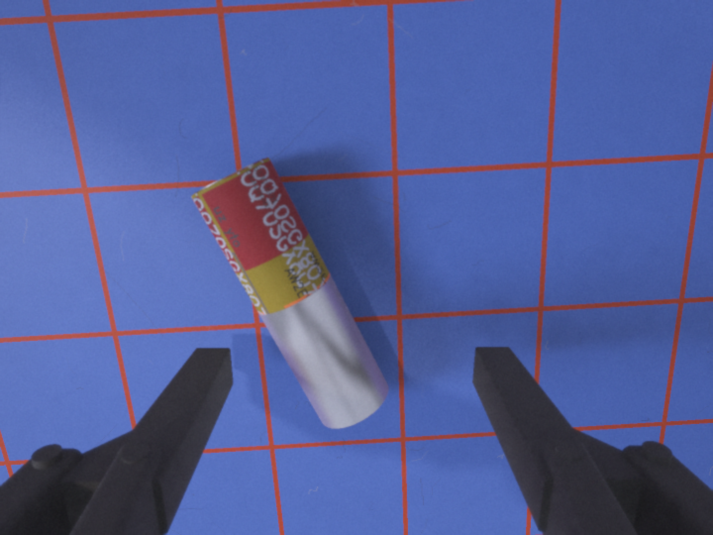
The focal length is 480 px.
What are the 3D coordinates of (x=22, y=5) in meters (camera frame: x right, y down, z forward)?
(-0.080, -0.063, 0.116)

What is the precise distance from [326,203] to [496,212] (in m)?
0.047

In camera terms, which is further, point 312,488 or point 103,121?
point 312,488

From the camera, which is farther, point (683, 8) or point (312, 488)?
point (312, 488)

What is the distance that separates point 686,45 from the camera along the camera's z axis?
4.79 inches

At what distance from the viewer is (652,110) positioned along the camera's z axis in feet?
0.413

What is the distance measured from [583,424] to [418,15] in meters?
0.129

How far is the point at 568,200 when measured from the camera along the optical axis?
13.2 centimetres

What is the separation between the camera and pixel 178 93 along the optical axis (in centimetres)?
12.2

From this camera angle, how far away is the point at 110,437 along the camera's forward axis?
0.489 feet

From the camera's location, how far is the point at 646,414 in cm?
15.1

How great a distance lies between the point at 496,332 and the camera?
142mm

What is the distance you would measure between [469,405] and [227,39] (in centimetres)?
12.3

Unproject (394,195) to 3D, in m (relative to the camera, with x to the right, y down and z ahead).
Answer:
(0.010, -0.019, 0.130)

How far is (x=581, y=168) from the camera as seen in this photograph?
0.425ft
